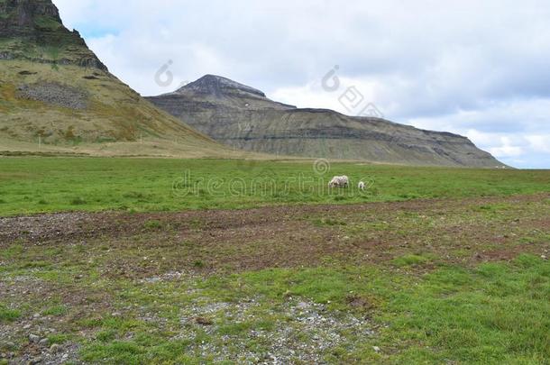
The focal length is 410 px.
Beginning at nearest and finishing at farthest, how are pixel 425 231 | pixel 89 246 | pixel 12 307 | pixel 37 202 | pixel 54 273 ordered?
pixel 12 307 < pixel 54 273 < pixel 89 246 < pixel 425 231 < pixel 37 202

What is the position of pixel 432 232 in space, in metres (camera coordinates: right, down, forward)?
(7.84, 2.47, 20.64)

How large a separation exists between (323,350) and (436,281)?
19.4 feet

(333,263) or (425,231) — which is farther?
(425,231)

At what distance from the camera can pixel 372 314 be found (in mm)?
10578

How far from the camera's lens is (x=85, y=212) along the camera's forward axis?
82.6ft

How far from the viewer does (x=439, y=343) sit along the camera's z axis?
30.0ft

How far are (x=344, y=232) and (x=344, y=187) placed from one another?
68.1 ft

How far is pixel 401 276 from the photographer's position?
1359cm

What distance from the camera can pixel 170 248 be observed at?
17.4 m

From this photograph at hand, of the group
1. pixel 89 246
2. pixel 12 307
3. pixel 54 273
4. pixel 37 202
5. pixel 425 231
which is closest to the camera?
pixel 12 307

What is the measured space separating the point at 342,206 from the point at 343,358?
69.9ft

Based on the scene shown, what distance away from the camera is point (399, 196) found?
36.0 meters

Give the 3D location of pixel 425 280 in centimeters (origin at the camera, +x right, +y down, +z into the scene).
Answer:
(480, 314, 1324)

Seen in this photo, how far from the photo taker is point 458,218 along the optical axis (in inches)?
979

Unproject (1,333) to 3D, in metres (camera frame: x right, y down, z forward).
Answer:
(-6.29, 3.46, 9.52)

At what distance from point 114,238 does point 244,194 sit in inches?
665

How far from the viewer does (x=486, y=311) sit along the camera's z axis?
34.6ft

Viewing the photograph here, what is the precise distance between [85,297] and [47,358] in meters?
3.17

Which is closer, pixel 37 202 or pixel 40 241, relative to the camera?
pixel 40 241

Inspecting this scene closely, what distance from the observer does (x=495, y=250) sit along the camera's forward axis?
16.8 meters

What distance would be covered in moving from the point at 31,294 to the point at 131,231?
8.65m

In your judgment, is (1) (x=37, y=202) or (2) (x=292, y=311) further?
(1) (x=37, y=202)
